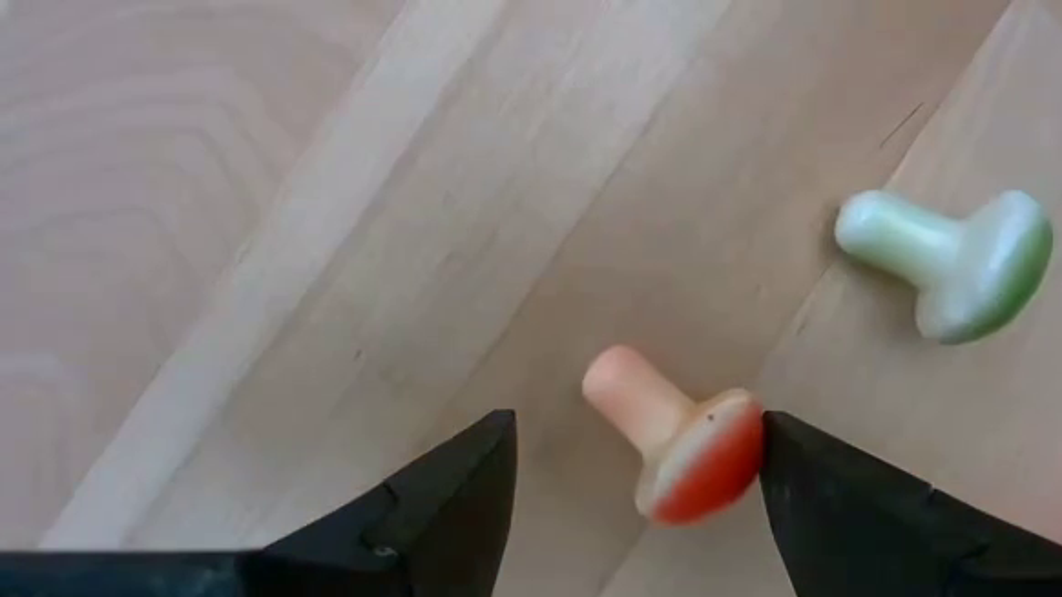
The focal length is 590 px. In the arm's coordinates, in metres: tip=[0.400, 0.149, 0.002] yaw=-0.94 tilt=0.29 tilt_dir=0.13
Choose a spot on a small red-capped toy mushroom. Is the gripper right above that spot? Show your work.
Small red-capped toy mushroom: at (679, 444)
Spot straight below the gripper: (643, 437)
Offset right in the image ≈ 0.002 m
Offset up in the image ≈ 0.002 m
Image right, in the arm's axes = (cos(yaw), sin(yaw)) = (cos(-0.94), sin(-0.94)) = (0.590, -0.808)
Image up, in the arm's axes = (-sin(yaw), cos(yaw)) = (0.808, 0.590)
Move = offset right × image right + offset up × image up = 0.002 × (0.590, -0.808) + 0.002 × (0.808, 0.590) = (0.003, 0.000) m
Target = tip + move = (0.400, 0.149) + (0.003, 0.000) = (0.403, 0.149) m
Length of the move = √(0.003² + 0.000²) = 0.003 m
Lined up (within 0.02 m)? 0.003 < 0.02, so yes
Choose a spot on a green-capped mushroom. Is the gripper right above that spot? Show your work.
Green-capped mushroom: at (949, 260)
Spot straight below the gripper: (643, 437)
Offset right in the image ≈ 0.052 m
Offset up in the image ≈ 0.032 m
Image right, in the arm's axes = (cos(yaw), sin(yaw)) = (cos(-0.94), sin(-0.94)) = (0.590, -0.808)
Image up, in the arm's axes = (-sin(yaw), cos(yaw)) = (0.808, 0.590)
Move = offset right × image right + offset up × image up = 0.052 × (0.590, -0.808) + 0.032 × (0.808, 0.590) = (0.057, -0.023) m
Target = tip + move = (0.400, 0.149) + (0.057, -0.023) = (0.457, 0.126) m
Length of the move = √(0.057² + (-0.023)²) = 0.061 m
Lined up (within 0.02 m)? 0.061 ≥ 0.02, so no
